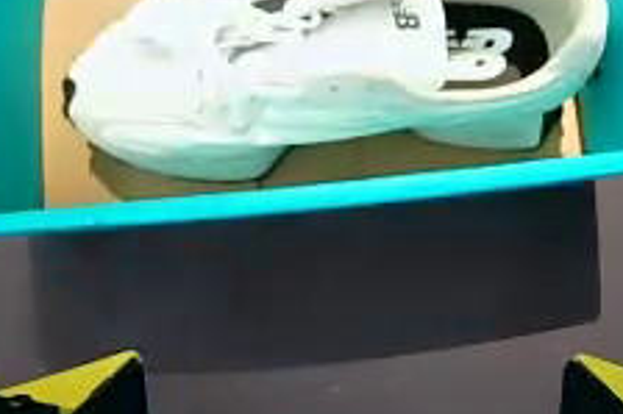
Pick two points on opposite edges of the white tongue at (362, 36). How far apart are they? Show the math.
Physical size ~ 6.4 cm
Opposite edges: (307, 36), (446, 36)
Apparent size = 446 - 307 = 139 px
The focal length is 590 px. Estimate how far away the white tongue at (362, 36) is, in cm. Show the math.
Depth = focal length * physical size / apparent size = 590 * 6.4 / 139 = 27.2 cm
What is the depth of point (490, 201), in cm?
35.9
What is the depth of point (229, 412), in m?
0.338
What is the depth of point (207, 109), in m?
0.274
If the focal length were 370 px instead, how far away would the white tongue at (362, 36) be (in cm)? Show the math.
Depth = focal length * physical size / apparent size = 370 * 6.4 / 139 = 17.0 cm
